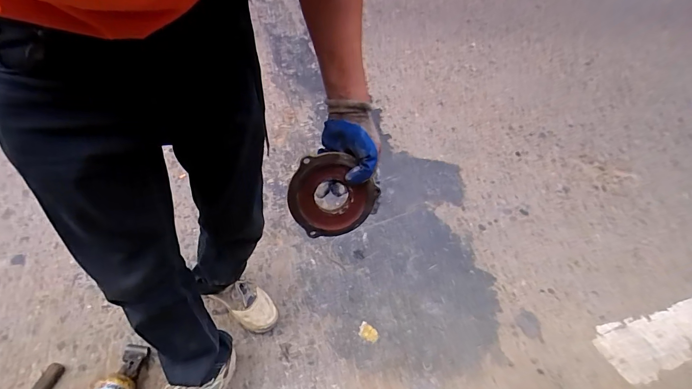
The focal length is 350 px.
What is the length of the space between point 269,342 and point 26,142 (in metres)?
0.814

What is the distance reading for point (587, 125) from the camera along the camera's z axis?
2.153 meters

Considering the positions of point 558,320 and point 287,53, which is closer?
point 558,320

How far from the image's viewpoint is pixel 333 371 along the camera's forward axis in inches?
39.75

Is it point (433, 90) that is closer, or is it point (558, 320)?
point (558, 320)

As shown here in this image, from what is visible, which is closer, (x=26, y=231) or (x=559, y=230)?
(x=26, y=231)

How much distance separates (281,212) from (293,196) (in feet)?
2.688

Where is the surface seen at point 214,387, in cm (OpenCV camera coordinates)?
(-31.8, 46.6, 84.0)

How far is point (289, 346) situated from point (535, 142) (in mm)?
1666

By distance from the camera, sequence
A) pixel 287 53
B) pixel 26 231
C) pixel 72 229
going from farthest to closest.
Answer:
pixel 287 53
pixel 26 231
pixel 72 229

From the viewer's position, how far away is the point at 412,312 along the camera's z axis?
46.60 inches

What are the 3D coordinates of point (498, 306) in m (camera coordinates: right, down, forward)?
(0.547, 0.403, 1.283)

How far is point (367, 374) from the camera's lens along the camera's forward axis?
1.020m

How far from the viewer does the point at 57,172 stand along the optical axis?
0.427 metres

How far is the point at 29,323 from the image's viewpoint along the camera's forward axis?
949 mm

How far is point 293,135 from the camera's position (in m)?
1.590

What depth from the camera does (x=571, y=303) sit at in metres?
1.385

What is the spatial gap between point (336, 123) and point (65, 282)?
1046 millimetres

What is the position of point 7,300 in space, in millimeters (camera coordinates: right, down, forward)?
(-967, 304, 971)

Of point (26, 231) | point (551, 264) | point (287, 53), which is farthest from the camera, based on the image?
point (287, 53)

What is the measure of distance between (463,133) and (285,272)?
3.794 ft

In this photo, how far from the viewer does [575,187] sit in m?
1.921

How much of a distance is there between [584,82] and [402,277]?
166.4 cm
